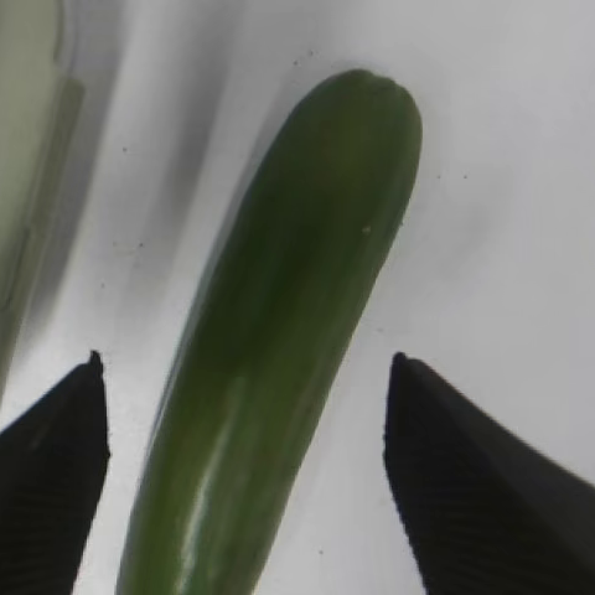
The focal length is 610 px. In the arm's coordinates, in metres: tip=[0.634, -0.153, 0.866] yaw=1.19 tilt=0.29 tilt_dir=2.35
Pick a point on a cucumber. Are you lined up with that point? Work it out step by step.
Cucumber: at (289, 322)
Going straight down, the gripper lands at: (234, 364)
Offset right in the picture ≈ 0.013 m
Offset up in the picture ≈ 0.010 m
Picture right, in the arm's axes = (cos(yaw), sin(yaw)) = (cos(1.19), sin(1.19)) = (0.372, 0.928)
Picture up, in the arm's axes = (-sin(yaw), cos(yaw)) = (-0.928, 0.372)
Move = offset right · picture right + offset up · picture up = 0.013 · (0.372, 0.928) + 0.010 · (-0.928, 0.372) = (-0.004, 0.016) m
Goal = tip + move = (0.634, -0.153) + (-0.004, 0.016) = (0.630, -0.137) m
Distance to move = √((-0.004)² + 0.016²) = 0.016 m
Lined up (within 0.02 m)? 0.016 < 0.02, so yes
